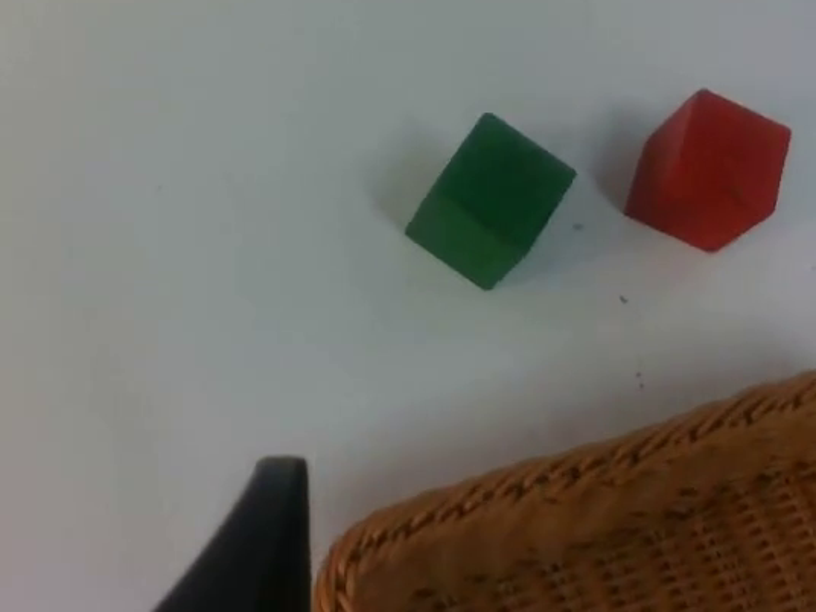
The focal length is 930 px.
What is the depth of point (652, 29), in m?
0.513
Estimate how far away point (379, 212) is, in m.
0.436
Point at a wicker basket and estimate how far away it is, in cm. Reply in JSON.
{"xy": [682, 513], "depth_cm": 39.8}
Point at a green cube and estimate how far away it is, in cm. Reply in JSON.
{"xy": [503, 184], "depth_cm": 39.6}
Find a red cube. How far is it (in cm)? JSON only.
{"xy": [710, 169], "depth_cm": 42.1}
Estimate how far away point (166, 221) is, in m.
0.414
